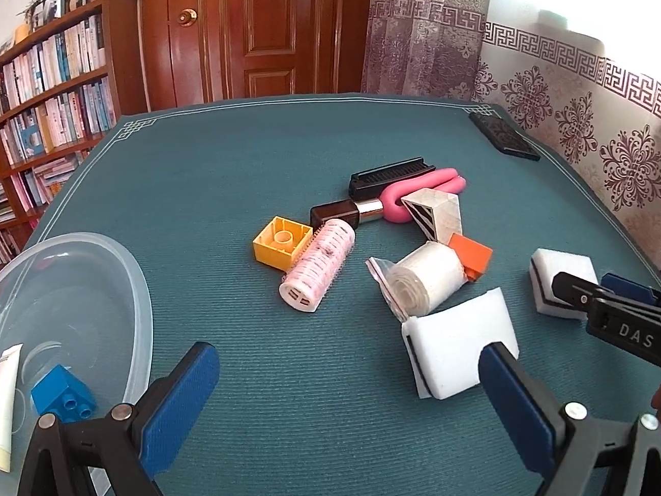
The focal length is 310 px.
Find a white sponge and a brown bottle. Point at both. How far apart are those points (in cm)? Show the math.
White sponge: pixel (456, 345), depth ≈ 14.8 cm
Brown bottle: pixel (339, 212), depth ≈ 24.4 cm
Offset across the image ≈ 10.0 cm
Depth offset = 24.4 − 14.8 = 9.6 cm
Distance = √(offset across the image² + depth offset²) = √(10.0² + 9.6²) = 13.9 cm
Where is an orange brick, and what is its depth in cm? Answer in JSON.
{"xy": [472, 256], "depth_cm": 20.4}
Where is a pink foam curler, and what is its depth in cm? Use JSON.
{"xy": [393, 203], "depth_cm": 26.1}
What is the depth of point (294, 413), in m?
0.151
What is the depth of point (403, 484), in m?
0.126
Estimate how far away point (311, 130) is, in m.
0.399
